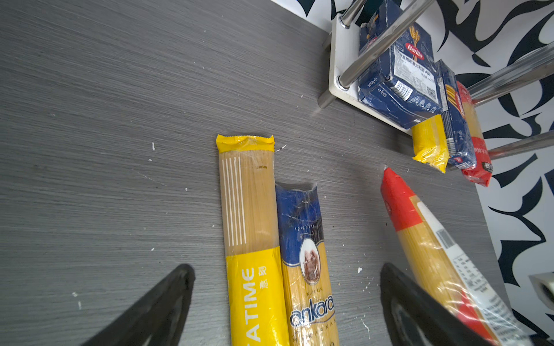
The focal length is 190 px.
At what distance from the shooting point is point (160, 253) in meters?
0.227

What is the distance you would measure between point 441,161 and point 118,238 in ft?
1.775

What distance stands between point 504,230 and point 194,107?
89.4 cm

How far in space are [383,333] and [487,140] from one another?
0.705m

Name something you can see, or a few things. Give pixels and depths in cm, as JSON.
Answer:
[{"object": "yellow PASTATIME bag", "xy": [252, 224], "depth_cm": 24.7}, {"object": "navy ankara bag", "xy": [306, 254], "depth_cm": 27.4}]

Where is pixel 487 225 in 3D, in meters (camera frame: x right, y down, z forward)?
(0.653, 0.183, 0.620)

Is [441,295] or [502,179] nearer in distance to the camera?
[441,295]

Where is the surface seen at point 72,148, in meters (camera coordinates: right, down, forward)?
(-0.240, -0.017, 0.218)

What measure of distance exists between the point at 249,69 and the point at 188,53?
10.1cm

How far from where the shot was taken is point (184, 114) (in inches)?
11.14

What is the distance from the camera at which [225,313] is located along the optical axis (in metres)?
0.238

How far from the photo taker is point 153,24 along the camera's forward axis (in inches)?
11.84

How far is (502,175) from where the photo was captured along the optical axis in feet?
1.985

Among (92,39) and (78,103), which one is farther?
(92,39)

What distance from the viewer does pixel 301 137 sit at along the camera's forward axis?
14.34 inches

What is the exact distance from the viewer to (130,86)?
0.859 feet

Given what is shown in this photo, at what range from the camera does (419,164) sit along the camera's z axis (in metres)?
0.507

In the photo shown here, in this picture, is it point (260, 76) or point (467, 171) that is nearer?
point (260, 76)
